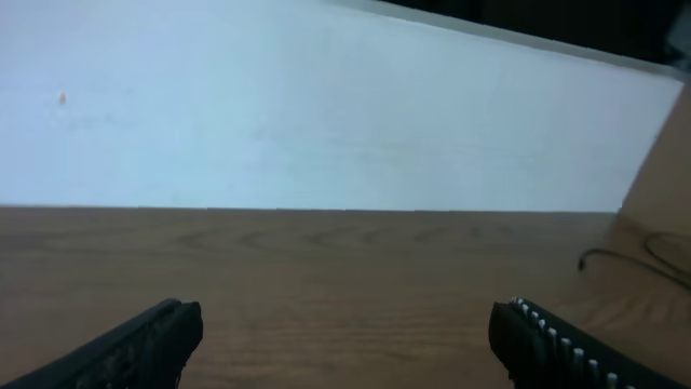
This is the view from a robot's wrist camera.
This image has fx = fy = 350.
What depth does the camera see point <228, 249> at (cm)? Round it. Roughly 52 centimetres.
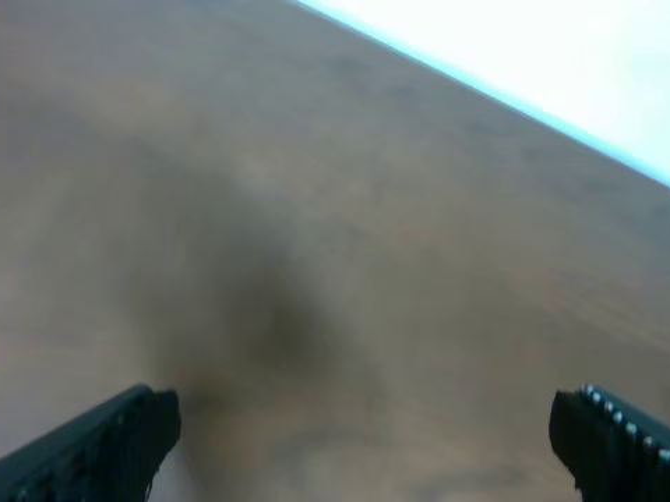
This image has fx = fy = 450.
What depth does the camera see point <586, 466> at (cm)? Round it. Roughly 8 centimetres.
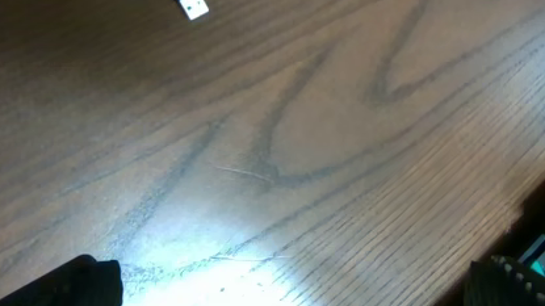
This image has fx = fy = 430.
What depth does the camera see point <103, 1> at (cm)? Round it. Roughly 22 centimetres.
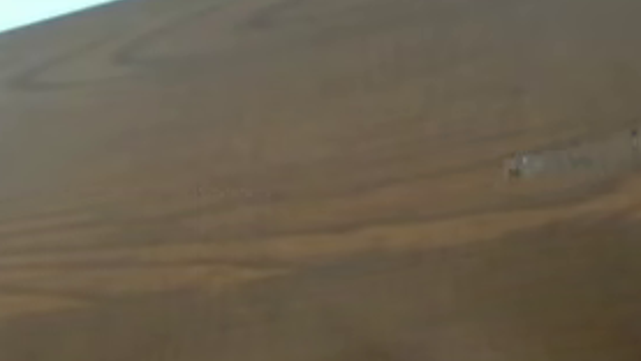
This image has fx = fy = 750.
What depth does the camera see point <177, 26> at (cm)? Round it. Roughly 56 centimetres.
